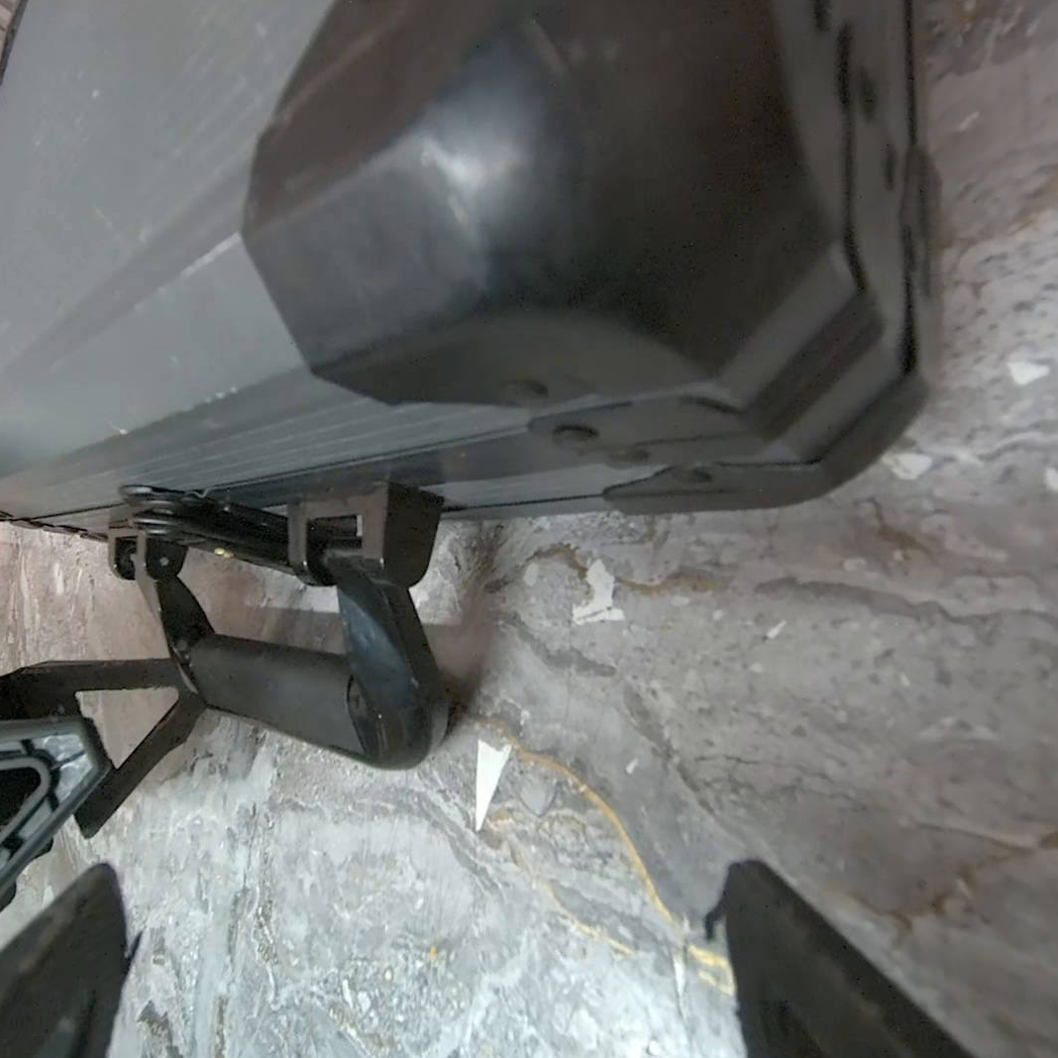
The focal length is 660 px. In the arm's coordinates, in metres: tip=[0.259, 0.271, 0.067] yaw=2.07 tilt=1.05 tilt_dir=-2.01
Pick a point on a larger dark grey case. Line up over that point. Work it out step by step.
Larger dark grey case: at (478, 220)
Where the gripper would land: (639, 864)
Offset right in the image ≈ 0.045 m (measured in the arm's xy plane; from this camera angle, the point appears left of the landing spot)
Offset up in the image ≈ 0.058 m
Image right, in the arm's axes = (cos(yaw), sin(yaw)) = (cos(2.07), sin(2.07)) = (-0.479, 0.878)
Image up, in the arm's axes = (-sin(yaw), cos(yaw)) = (-0.878, -0.479)
Move = offset right × image right + offset up × image up = 0.045 × (-0.479, 0.878) + 0.058 × (-0.878, -0.479) = (-0.072, 0.012) m
Target = tip + move = (0.259, 0.271) + (-0.072, 0.012) = (0.187, 0.283) m
Length of the move = √((-0.072)² + 0.012²) = 0.073 m
Lined up already (within 0.02 m)? 0.073 ≥ 0.02, so no
